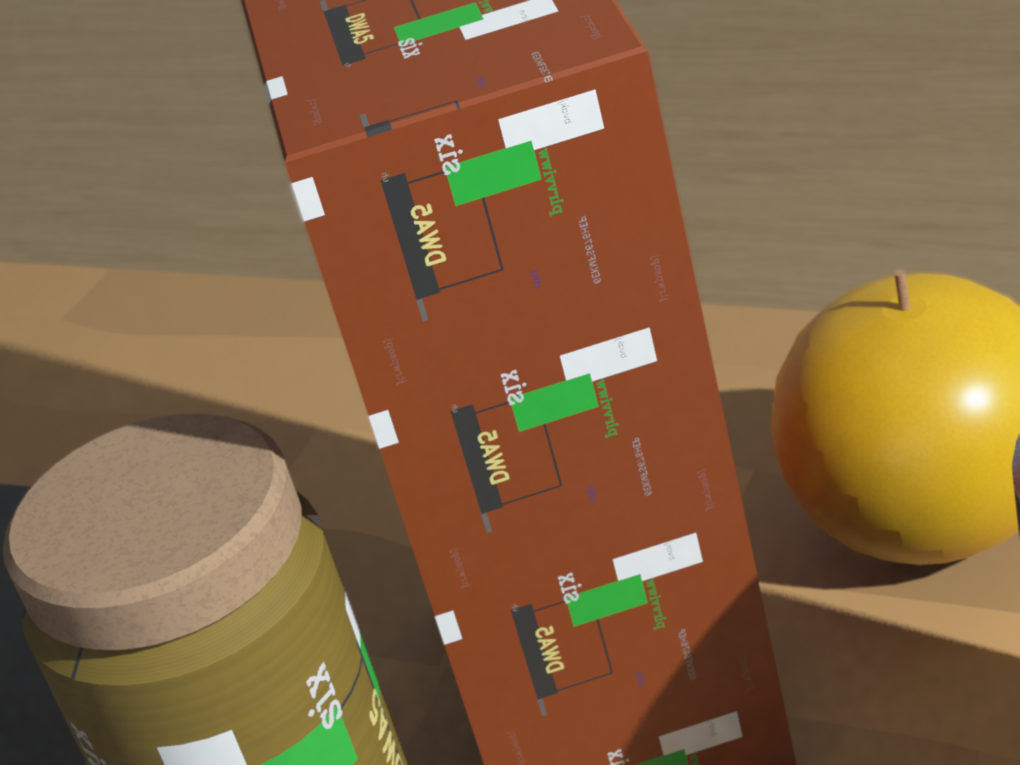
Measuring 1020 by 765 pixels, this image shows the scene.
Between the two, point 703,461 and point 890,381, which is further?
point 890,381

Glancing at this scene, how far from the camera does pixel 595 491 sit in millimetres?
422

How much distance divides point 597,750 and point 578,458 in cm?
7.9

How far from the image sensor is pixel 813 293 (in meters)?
2.219

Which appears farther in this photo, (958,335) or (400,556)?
(400,556)

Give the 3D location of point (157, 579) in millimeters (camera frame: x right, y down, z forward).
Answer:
(-66, 37, 397)

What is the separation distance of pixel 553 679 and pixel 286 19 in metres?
0.148

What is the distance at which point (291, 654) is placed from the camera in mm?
416

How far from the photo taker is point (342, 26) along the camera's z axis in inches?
15.97

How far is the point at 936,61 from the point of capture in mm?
2551

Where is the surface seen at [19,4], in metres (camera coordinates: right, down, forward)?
(-0.780, -0.600, 3.345)

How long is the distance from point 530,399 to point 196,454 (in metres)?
0.072

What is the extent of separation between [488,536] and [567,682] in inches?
1.77

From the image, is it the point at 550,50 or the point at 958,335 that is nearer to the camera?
the point at 550,50

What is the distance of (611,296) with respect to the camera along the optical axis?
0.397 metres

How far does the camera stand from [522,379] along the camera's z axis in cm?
40.3

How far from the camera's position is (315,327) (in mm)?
672
